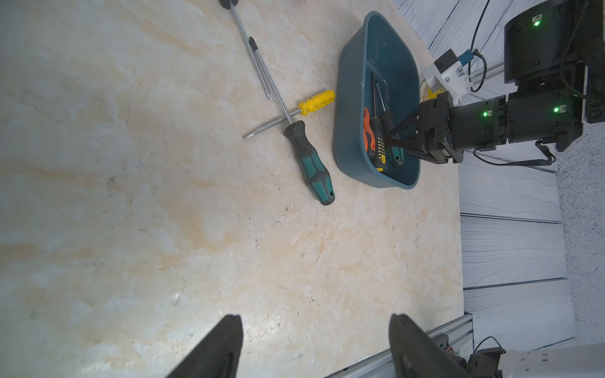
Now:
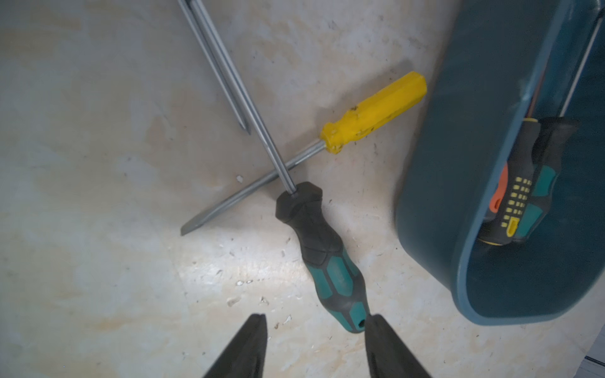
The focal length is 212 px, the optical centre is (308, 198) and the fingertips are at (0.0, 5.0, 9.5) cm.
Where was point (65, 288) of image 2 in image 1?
[187, 156]
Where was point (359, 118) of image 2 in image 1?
[313, 100]
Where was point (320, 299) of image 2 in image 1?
[308, 182]
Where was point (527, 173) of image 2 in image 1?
[381, 136]
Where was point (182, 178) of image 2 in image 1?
[244, 113]
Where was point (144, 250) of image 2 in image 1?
[225, 145]
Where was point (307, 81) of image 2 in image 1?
[290, 87]
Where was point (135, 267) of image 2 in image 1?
[220, 153]
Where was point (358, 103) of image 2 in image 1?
[311, 97]
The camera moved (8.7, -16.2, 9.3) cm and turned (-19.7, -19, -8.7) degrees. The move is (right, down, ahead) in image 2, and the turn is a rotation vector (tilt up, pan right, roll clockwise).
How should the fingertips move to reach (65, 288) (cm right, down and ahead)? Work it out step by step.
In image 1: (187, 156)
Lens distortion: small
Without the rotation = (187, 156) rotated by (19.7, 19, 8.7) degrees = (271, 68)
Disparity in y = 68 - 288 = -220 px
Pixels from centre = 68 - 198 = -130 px
Depth = (focal length · move down - pixels from centre · move ahead) / disparity = (212 · (-16.2) - (-130) · 9.3) / (-220) = (-3434.4 - (-1209)) / (-220) = -2225.4 / (-220) = 10.1 cm
Right of the camera ≈ -11.7 cm
Down from the camera ≈ 3.9 cm
From the fingertips = (right, down, depth) - fingertips = (-11.7, 3.9, 10.1) - (0.0, 5.0, 9.5) = (-11.7, -1.1, 0.6) cm
Between the fingers? no
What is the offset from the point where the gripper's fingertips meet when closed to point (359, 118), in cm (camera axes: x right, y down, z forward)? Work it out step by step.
In image 1: (313, 100)
Lens distortion: small, but non-square pixels can throw off triangulation
Estimated depth ≈ 11.8 cm
Right of the camera ≈ 2.8 cm
Down from the camera ≈ -4.2 cm
From the fingertips = (right, down, depth) - fingertips = (2.8, -4.2, 11.8) - (0.0, 5.0, 9.5) = (2.8, -9.2, 2.3) cm
Between the fingers? no
